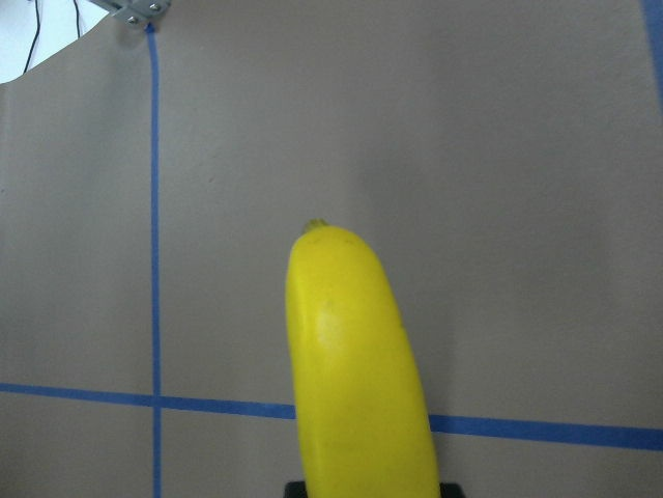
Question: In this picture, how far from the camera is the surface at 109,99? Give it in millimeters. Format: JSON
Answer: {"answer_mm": 505}

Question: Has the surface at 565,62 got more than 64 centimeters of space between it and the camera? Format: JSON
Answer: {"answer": false}

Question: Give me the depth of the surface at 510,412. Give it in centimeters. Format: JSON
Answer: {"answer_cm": 26.2}

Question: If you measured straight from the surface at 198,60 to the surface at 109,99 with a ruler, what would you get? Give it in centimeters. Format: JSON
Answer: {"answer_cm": 13.5}

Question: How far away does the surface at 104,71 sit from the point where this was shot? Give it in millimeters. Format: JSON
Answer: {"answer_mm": 516}

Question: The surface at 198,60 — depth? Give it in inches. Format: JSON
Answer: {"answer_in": 17.1}

